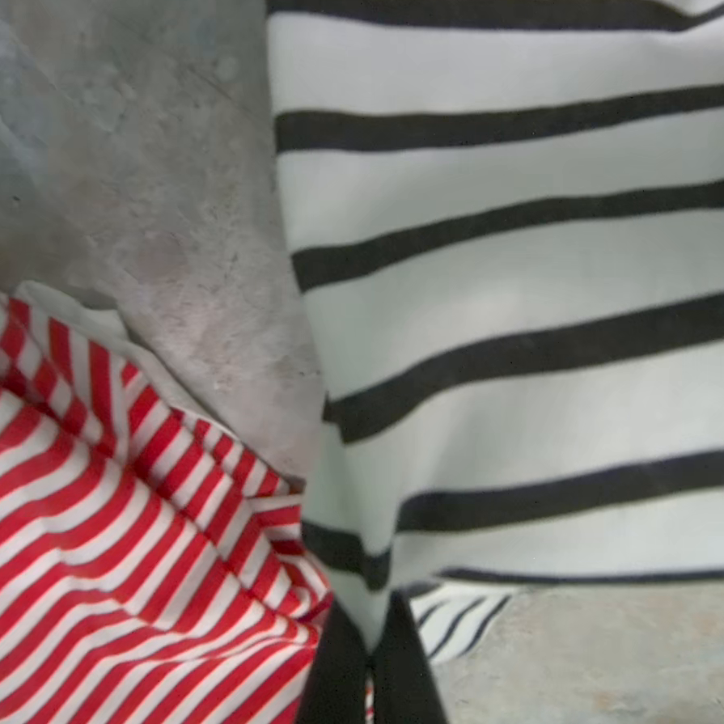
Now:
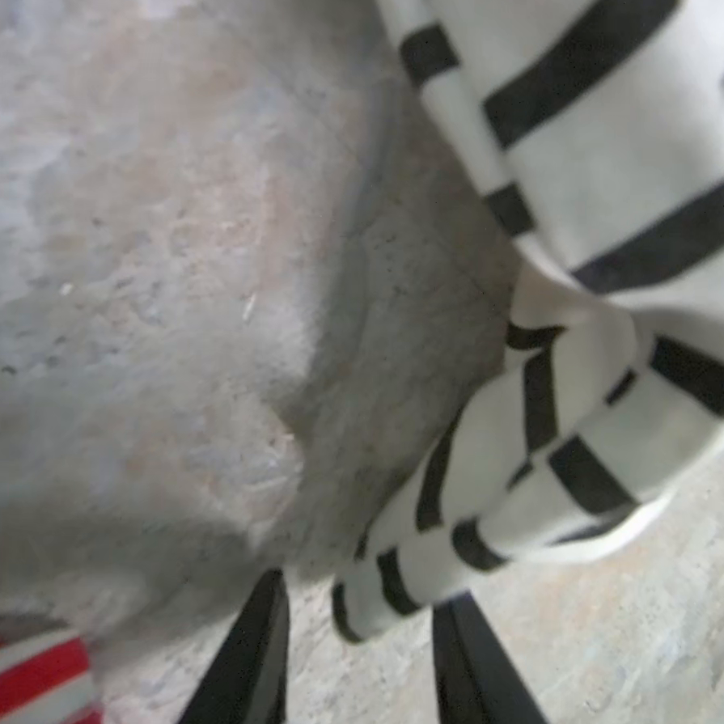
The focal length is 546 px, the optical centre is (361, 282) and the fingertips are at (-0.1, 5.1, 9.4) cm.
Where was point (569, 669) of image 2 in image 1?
[693, 663]
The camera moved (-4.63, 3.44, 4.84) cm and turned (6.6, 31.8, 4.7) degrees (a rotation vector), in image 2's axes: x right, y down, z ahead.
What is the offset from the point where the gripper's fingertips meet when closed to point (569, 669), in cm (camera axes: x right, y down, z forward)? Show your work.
Match in image 1: (693, 663)
Lens distortion: small
Without the rotation = (693, 663) rotated by (-6.6, -31.8, -4.7) degrees = (396, 674)
Shift in x = 396 - 569 = -173 px
Pixels from centre = 396 - 361 = 35 px
Depth = (focal length · move right - pixels from centre · move ahead) / shift = (546 · (-4.63) - 35 · 4.84) / (-173) = (-2527.98 - 169.4) / (-173) = -2697.38 / (-173) = 15.6 cm
Right of the camera ≈ 6.0 cm
Down from the camera ≈ 10.4 cm
Offset = (right, down, depth) - fingertips = (6.0, 10.4, 15.6) - (-0.1, 5.1, 9.4) = (6.1, 5.3, 6.2) cm
If I closed now, would that point be between the fingertips? no
